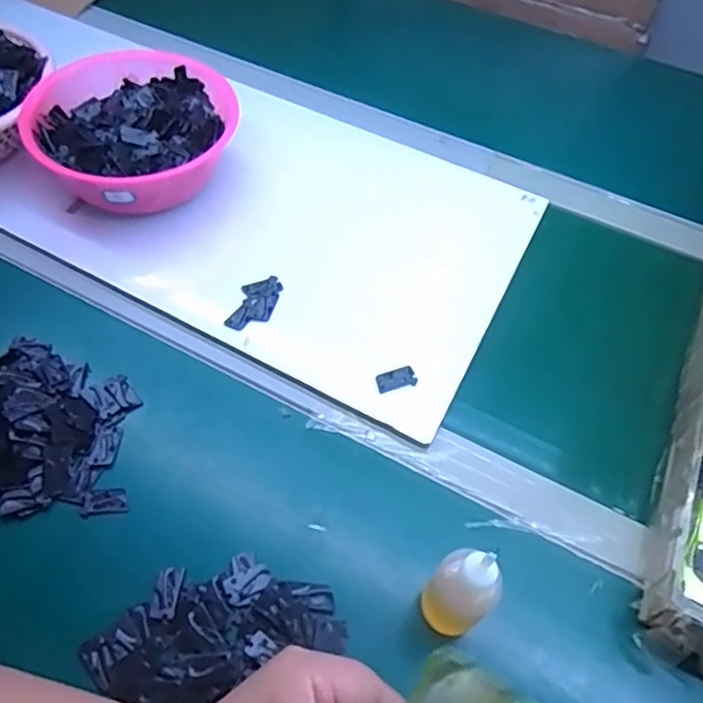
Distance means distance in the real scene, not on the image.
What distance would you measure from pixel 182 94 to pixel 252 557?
435mm

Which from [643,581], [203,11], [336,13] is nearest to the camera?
[643,581]

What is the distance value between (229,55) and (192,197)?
421 mm

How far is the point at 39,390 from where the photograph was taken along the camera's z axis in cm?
48.0

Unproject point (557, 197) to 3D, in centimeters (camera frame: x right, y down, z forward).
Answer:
(21.5, -16.3, 69.0)

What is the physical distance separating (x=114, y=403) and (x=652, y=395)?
532mm

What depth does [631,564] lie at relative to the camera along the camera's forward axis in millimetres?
472

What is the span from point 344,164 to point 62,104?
276mm

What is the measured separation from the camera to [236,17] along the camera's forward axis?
0.891 meters

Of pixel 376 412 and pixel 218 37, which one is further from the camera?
pixel 218 37

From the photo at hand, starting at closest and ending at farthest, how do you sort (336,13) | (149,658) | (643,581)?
(149,658)
(643,581)
(336,13)

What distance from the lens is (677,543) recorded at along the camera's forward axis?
44.1cm

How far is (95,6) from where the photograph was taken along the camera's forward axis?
0.766 meters

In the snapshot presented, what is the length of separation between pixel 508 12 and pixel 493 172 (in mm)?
385

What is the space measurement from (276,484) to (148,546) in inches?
3.86

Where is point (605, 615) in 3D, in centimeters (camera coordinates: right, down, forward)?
(16.9, 17.6, 45.7)

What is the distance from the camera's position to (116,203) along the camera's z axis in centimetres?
55.6

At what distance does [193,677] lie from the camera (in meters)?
0.397

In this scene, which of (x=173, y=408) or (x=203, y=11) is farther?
(x=203, y=11)

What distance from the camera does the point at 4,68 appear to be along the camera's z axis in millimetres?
575

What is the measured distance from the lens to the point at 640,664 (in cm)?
44.4

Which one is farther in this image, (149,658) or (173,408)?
(173,408)

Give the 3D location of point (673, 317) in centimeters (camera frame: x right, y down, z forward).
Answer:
(33.3, -3.7, 70.0)
